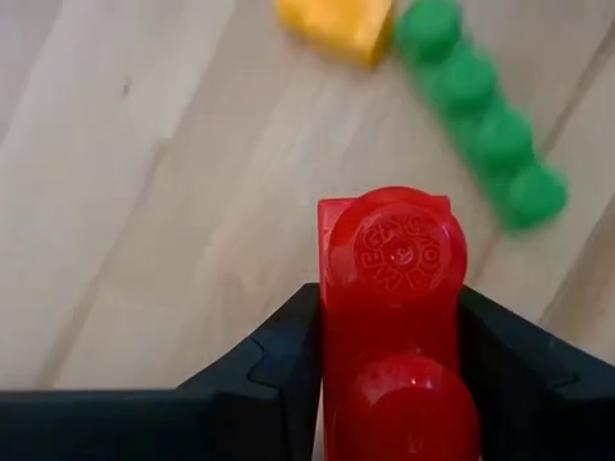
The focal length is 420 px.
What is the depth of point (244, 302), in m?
0.24
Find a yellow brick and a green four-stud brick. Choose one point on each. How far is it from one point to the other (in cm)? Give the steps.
Yellow brick: at (338, 26), depth ≈ 20.0 cm
Green four-stud brick: at (481, 109), depth ≈ 19.7 cm
Difference across the image ≈ 7.9 cm
Depth difference = 20.0 - 19.7 = 0.3 cm
Distance = sqrt(difference across the image^2 + depth difference^2) = sqrt(7.9^2 + 0.3^2) = 7.9 cm
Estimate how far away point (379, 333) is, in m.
0.08
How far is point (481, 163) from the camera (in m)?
0.21
